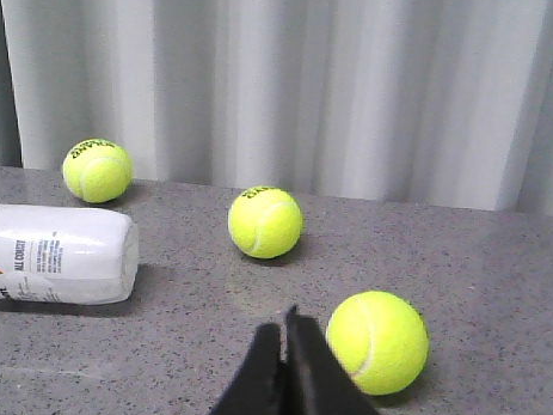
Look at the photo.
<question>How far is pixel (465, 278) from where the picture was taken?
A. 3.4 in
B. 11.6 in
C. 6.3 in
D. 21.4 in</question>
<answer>D</answer>
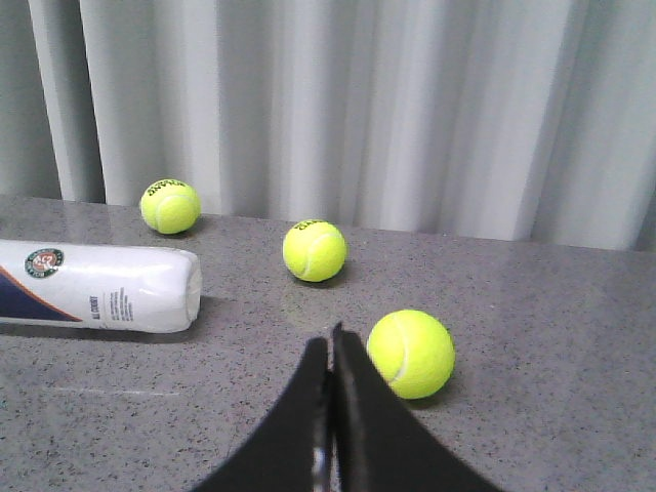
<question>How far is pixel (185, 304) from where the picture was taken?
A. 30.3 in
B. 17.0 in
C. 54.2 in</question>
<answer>B</answer>
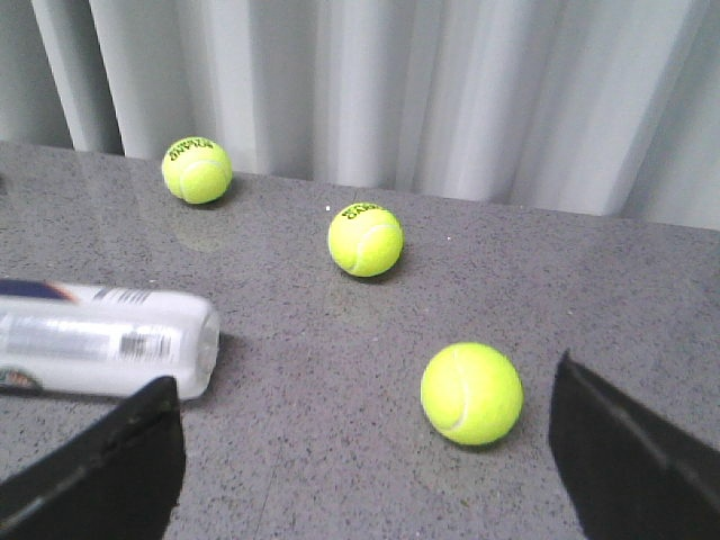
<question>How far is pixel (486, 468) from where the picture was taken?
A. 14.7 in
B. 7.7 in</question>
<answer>A</answer>
